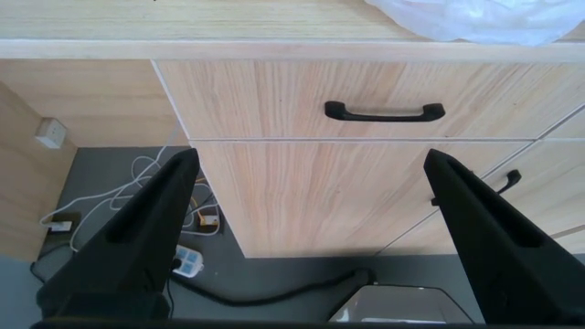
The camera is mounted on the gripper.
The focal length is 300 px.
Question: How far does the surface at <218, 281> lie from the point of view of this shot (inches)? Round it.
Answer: 35

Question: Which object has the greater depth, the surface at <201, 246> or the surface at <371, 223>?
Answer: surface at <201, 246>

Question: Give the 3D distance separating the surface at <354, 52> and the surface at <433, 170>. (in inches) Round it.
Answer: 6

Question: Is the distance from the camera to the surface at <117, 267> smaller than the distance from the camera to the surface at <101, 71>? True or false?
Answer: True

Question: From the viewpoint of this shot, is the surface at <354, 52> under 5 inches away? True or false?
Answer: False

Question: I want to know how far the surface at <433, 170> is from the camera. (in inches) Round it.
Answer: 5

